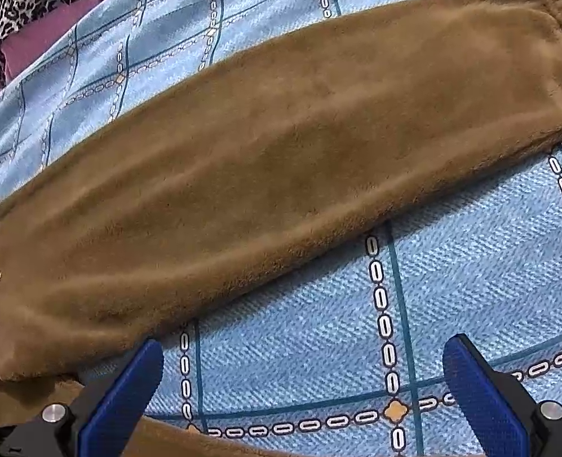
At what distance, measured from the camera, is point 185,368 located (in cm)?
21.2

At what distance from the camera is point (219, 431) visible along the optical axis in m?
0.190

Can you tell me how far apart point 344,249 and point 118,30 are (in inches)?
17.61

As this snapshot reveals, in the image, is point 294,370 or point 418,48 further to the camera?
point 418,48

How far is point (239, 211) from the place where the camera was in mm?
231

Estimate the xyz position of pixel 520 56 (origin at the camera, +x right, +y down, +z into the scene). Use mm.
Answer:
(177, -133, 191)

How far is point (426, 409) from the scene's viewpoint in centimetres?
15.2

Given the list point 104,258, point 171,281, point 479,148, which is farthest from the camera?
point 104,258

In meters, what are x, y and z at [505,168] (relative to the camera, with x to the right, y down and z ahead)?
(0.138, -0.038, 0.180)

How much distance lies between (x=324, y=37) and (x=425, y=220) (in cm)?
18.0

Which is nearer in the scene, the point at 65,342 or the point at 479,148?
the point at 479,148

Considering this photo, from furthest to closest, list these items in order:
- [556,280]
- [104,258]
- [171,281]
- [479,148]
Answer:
[104,258], [171,281], [479,148], [556,280]

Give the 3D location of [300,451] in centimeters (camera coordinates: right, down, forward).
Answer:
(0.9, 12.6, 16.8)

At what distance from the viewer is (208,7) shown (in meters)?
0.347

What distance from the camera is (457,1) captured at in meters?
0.225

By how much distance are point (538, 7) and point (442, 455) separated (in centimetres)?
34.4

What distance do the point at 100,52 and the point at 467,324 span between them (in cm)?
52.6

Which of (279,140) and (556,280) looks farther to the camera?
(279,140)

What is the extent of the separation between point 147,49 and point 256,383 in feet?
1.260

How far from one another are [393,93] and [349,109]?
33mm

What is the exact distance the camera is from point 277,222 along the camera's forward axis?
0.217m

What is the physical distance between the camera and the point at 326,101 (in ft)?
0.776

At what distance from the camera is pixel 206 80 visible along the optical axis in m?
0.296
